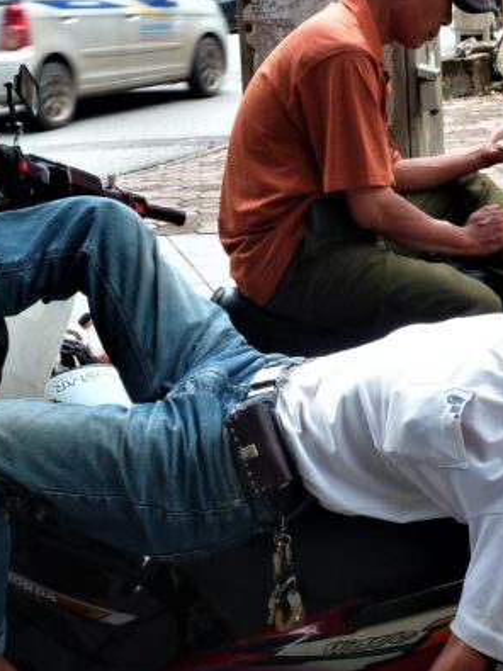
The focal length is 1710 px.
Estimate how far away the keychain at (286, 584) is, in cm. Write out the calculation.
Endpoints: (286, 520), (285, 633)
True size ≈ 19.0 cm
Apparent size = √((286 − 285)² + (633 − 520)²) = 113 px
Depth = focal length × true size / apparent size = 1710 × 19.0 / 113 = 287.5 cm
